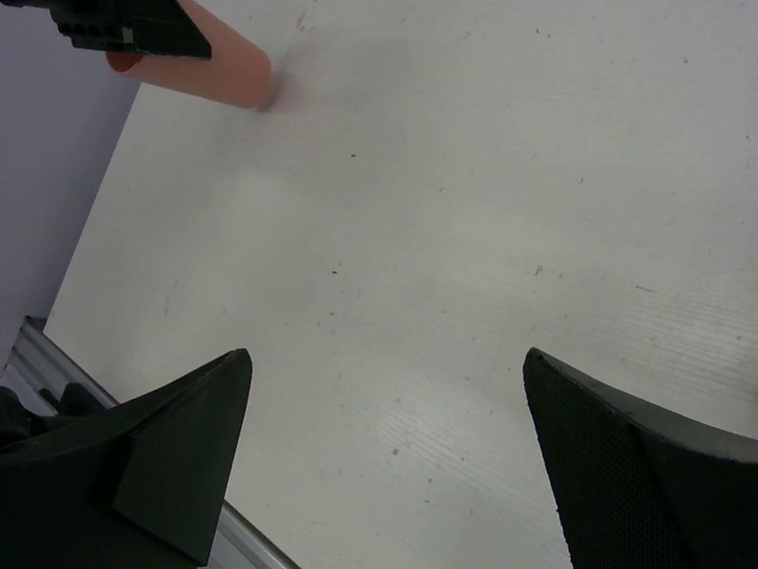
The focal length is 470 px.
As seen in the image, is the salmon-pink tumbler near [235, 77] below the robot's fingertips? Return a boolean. False
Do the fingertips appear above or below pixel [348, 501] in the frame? Above
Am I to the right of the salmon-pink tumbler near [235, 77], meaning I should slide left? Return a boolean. True
